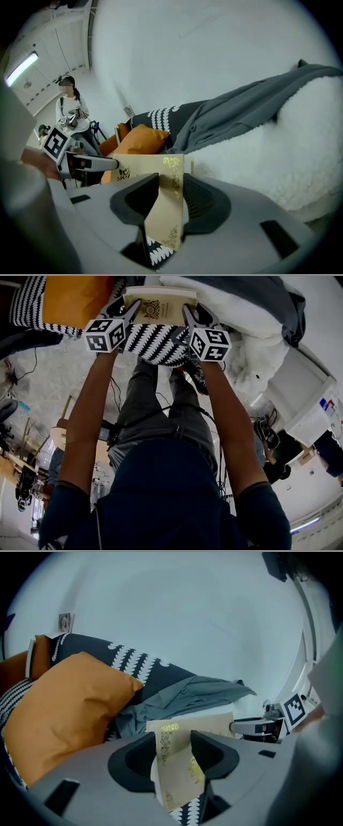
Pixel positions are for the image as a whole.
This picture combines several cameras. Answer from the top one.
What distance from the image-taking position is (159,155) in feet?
0.385

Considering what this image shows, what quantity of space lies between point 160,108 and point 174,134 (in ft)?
0.768

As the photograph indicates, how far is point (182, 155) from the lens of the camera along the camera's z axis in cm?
10.6

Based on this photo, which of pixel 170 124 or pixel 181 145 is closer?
pixel 181 145

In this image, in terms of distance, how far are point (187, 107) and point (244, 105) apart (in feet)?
0.738

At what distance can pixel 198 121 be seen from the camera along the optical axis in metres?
0.266

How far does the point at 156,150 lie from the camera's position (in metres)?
0.432

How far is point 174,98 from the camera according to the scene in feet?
1.341

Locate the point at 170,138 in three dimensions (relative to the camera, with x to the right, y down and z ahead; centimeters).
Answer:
(-0.8, 2.0, 45.0)

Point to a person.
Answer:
[69, 109]

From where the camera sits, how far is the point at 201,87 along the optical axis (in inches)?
11.11

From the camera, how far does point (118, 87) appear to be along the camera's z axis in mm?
777

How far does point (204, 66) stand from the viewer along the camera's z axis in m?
0.226

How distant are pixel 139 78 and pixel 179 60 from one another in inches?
13.99

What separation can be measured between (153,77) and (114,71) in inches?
28.28

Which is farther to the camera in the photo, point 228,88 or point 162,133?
point 162,133

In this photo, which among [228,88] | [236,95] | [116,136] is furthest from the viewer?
[116,136]

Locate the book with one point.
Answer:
(165, 206)

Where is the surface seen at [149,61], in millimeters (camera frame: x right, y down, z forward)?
(-126, -418, 350)
